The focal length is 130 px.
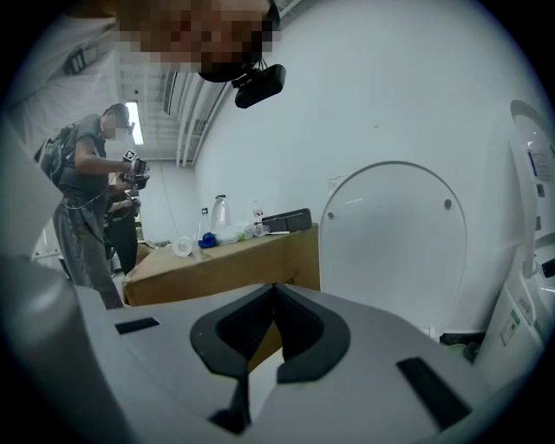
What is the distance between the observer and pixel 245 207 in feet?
3.858

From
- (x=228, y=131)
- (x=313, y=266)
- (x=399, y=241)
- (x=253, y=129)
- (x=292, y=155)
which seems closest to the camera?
(x=399, y=241)

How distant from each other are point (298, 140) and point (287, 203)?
1.272 ft

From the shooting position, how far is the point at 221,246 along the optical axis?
1.712 ft

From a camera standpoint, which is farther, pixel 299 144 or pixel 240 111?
pixel 240 111

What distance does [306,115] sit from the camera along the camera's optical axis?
1.985 feet

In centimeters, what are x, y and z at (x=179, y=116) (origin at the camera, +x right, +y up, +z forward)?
(-148.2, 157.3, 137.0)

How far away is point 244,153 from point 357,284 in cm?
119.6

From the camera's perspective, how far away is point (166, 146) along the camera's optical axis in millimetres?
2044

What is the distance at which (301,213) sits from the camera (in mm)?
601

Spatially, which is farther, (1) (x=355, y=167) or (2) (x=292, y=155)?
(2) (x=292, y=155)

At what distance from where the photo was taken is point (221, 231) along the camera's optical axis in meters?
0.620

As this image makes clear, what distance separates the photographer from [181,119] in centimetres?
139.7

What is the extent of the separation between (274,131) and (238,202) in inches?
29.12

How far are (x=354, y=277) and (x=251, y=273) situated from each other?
311 mm

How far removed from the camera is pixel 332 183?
14.50 inches

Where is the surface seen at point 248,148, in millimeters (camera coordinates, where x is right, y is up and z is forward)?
(-251, 607, 1002)
